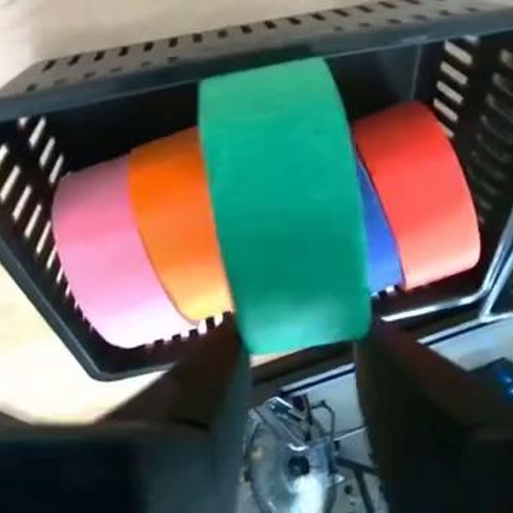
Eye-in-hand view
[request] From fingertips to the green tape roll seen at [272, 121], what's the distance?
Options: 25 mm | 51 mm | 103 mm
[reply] 51 mm
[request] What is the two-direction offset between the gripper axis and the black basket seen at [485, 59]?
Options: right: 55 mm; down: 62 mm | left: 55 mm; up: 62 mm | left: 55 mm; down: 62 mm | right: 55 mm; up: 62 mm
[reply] right: 55 mm; up: 62 mm
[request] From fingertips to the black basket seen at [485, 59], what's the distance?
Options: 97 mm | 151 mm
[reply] 97 mm
